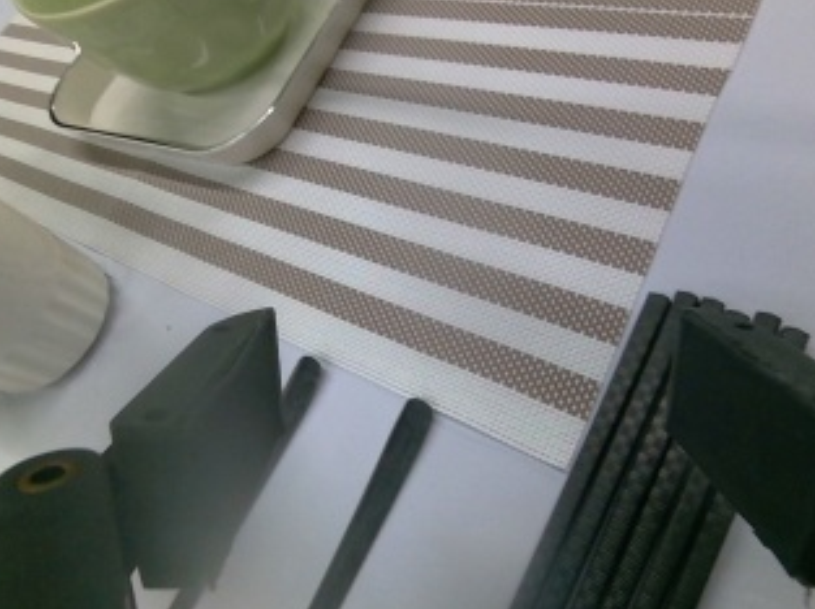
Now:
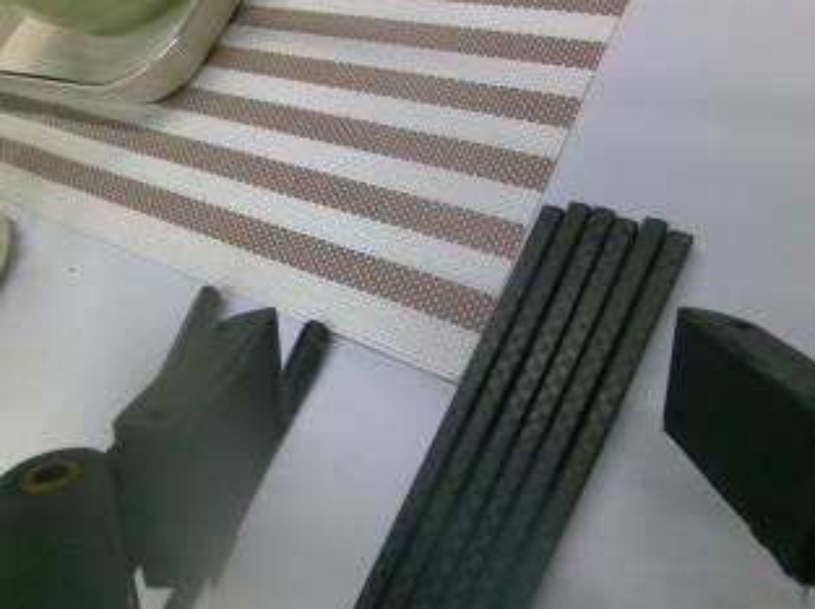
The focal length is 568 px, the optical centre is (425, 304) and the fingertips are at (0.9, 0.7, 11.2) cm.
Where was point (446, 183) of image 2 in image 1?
[541, 260]
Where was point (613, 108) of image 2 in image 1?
[715, 191]
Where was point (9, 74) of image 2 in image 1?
[106, 134]
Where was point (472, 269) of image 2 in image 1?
[575, 352]
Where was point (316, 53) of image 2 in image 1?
[405, 120]
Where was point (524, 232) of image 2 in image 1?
[628, 318]
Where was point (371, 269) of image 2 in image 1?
[471, 346]
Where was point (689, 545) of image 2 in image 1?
out of view
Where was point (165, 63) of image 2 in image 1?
[259, 129]
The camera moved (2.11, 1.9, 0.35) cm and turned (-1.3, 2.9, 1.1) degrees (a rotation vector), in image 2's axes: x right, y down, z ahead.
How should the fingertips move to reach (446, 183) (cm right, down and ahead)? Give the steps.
Same point in image 1: (541, 260)
Lens distortion: small
With the camera's turn undone = (541, 260) rotated by (1.3, -2.9, -1.1) degrees = (511, 246)
Shift in x = 511 − 446 = 65 px
Pixels from centre = 511 − 425 = 86 px
Depth = (focal length × move right − pixels from centre × move ahead) ÷ shift = (568 × 2.11 − 86 × 0.35) ÷ 65 = (1198.48 − 30.1) ÷ 65 = 1168.38 ÷ 65 = 18.0 cm
Right of the camera = (x − centre x) × depth ÷ focal length = (446 − 425) × 18.0 ÷ 568 = 0.7 cm
Down from the camera = (y − centre y) × depth ÷ focal length = (183 − 304) × 18.0 ÷ 568 = -3.8 cm
Offset = (right, down, depth) − fingertips = (0.7, -3.8, 18.0) − (0.9, 0.7, 11.2) = (-0.2, -4.5, 6.8) cm
Between the fingers? no
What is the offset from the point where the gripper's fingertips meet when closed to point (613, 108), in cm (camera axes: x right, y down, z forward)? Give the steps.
Same point in image 1: (715, 191)
Lens distortion: small
With the camera's turn undone = (715, 191) rotated by (1.3, -2.9, -1.1) degrees = (679, 175)
Shift in y = 175 − 108 = 67 px
Pixels from centre = 175 − 304 = -129 px
Depth = (focal length × move down − pixels from centre × move ahead) ÷ shift = (568 × 1.9 − (-129) × 0.35) ÷ 67 = (1079.2 − (-45.15)) ÷ 67 = 1124.35 ÷ 67 = 16.8 cm
Right of the camera = (x − centre x) × depth ÷ focal length = (613 − 425) × 16.8 ÷ 568 = 5.6 cm
Down from the camera = (y − centre y) × depth ÷ focal length = (108 − 304) × 16.8 ÷ 568 = -5.8 cm
Offset = (right, down, depth) − fingertips = (5.6, -5.8, 16.8) − (0.9, 0.7, 11.2) = (4.7, -6.5, 5.6) cm
Between the fingers? no
